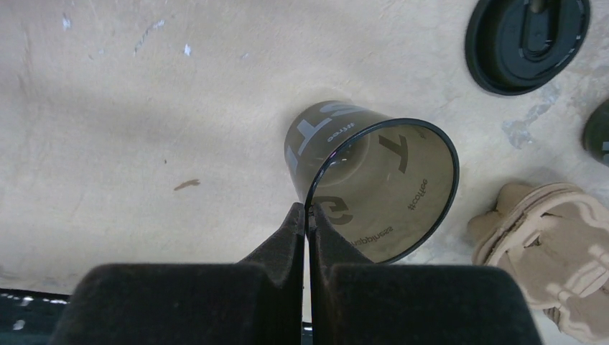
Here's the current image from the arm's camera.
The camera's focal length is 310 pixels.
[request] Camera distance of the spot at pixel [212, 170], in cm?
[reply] 24.3 cm
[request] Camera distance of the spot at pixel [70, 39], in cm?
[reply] 19.4 cm
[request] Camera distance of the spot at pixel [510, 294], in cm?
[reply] 3.2 cm
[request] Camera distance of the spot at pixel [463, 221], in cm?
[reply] 30.0 cm
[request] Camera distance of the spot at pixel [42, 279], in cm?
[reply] 26.3 cm
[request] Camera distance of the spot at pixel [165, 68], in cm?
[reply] 20.8 cm
